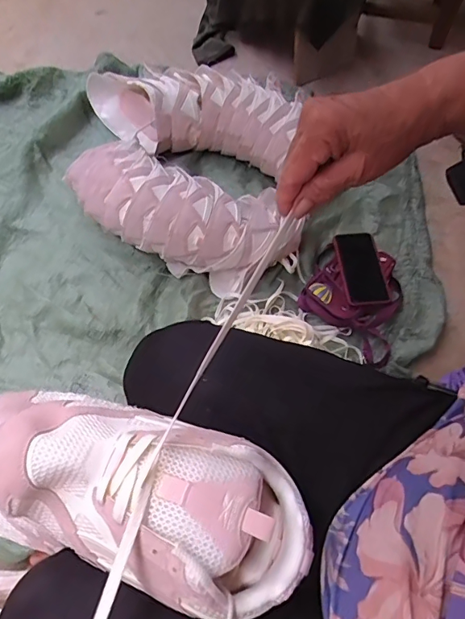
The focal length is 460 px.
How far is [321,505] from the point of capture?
0.368 m

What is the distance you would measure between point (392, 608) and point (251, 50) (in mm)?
1271

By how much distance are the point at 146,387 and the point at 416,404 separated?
0.247 meters

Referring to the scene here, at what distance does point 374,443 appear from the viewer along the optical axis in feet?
1.240

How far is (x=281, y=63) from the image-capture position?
119.5 centimetres

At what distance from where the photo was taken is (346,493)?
369 millimetres

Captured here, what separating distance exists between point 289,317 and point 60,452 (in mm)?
564

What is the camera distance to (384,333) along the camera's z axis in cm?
84.9

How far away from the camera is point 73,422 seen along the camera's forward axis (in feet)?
1.135

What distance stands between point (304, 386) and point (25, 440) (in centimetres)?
23.0

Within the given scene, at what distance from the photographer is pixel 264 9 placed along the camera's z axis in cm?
106.1

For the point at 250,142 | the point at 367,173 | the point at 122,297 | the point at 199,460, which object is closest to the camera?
the point at 367,173

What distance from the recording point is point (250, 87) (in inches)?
37.99

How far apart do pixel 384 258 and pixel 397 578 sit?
69.7 centimetres

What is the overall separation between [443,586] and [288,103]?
93.3 centimetres

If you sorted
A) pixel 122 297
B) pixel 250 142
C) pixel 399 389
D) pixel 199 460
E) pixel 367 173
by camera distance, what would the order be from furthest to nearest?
pixel 250 142, pixel 122 297, pixel 399 389, pixel 199 460, pixel 367 173

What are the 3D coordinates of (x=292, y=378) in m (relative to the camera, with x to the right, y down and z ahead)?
(0.055, 0.063, 0.418)

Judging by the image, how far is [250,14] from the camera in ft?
3.611

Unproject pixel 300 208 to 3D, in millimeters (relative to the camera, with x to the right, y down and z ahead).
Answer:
(49, -73, 326)

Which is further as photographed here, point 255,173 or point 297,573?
point 255,173

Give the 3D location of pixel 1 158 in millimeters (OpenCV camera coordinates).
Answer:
(-517, -337, 1013)

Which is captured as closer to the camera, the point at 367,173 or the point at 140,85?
the point at 367,173

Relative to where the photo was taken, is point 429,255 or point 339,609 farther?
point 429,255
